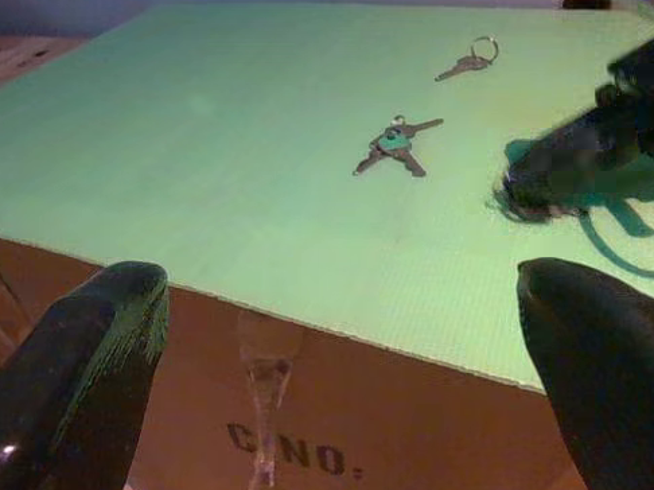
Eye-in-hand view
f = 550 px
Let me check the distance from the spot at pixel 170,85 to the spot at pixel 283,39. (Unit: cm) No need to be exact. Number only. 13
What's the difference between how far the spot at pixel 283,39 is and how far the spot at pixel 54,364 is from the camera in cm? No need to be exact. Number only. 49
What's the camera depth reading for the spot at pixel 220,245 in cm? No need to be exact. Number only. 30
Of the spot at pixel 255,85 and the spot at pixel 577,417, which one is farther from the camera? spot at pixel 255,85
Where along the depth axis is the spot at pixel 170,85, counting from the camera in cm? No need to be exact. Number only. 48
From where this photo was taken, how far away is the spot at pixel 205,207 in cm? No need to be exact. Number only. 33
